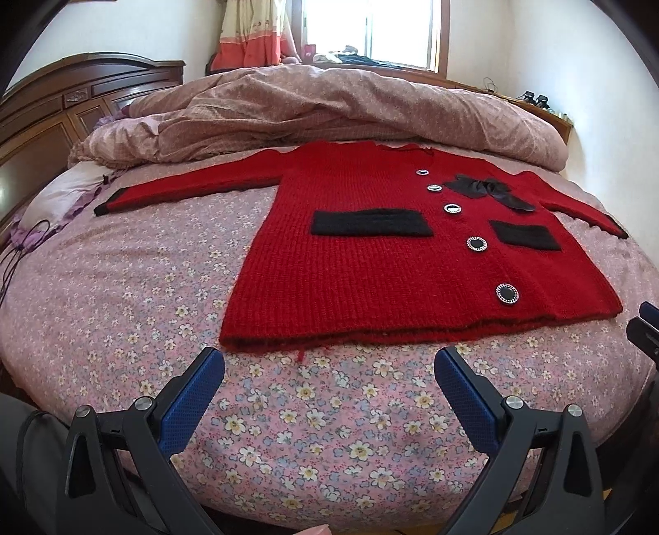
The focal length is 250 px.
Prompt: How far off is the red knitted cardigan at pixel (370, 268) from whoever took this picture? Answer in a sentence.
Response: The distance between the camera and the red knitted cardigan at pixel (370, 268) comes out to 19.3 centimeters.

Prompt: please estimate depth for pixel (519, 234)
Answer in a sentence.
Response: Along the camera's viewing axis, pixel (519, 234) is 24.0 centimeters out.

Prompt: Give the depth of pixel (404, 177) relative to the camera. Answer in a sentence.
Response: Measured from the camera, pixel (404, 177) is 34.8 centimeters away.

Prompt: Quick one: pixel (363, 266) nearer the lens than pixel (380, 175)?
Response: yes

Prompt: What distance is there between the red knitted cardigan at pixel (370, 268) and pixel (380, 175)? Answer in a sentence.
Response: The red knitted cardigan at pixel (370, 268) and pixel (380, 175) sit about 21.6 centimeters from each other.

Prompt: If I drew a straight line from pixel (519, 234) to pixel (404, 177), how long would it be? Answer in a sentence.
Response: The distance of pixel (519, 234) from pixel (404, 177) is about 18.7 centimeters.

